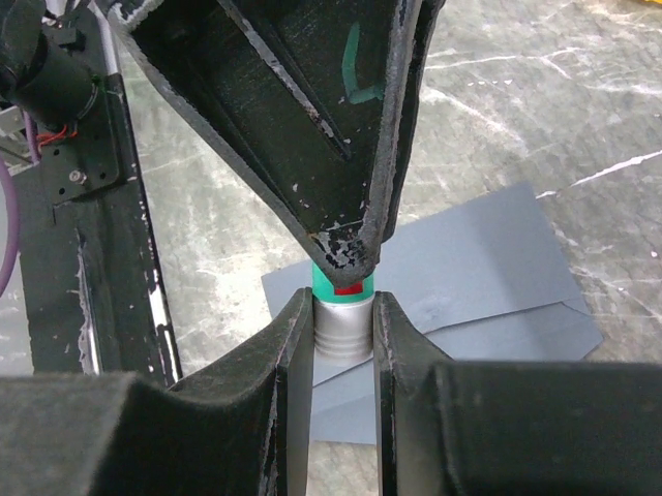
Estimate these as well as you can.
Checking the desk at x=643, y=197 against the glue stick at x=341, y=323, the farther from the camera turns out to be the desk.
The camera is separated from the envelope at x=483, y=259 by 32.8 cm.
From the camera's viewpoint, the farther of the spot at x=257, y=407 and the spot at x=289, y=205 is the spot at x=289, y=205.
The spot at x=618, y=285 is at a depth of 30.3 cm.
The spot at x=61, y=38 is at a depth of 45.7 cm.
